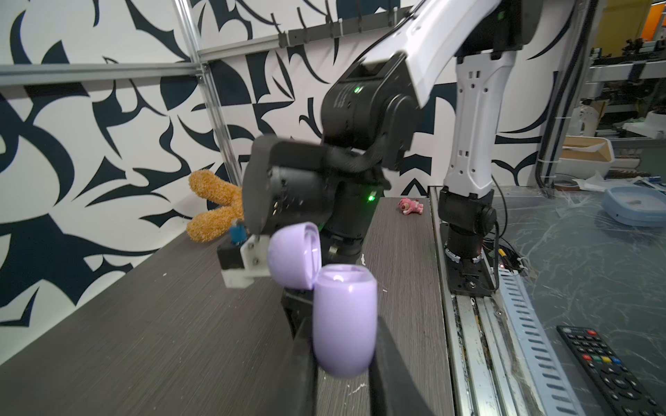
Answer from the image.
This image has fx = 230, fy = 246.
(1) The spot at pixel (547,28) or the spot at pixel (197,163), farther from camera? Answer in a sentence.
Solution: The spot at pixel (197,163), it's more distant.
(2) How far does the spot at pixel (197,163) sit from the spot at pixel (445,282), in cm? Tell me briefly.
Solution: Close to 81.6 cm.
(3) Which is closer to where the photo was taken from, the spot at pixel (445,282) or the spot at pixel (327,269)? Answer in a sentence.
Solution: The spot at pixel (327,269) is closest.
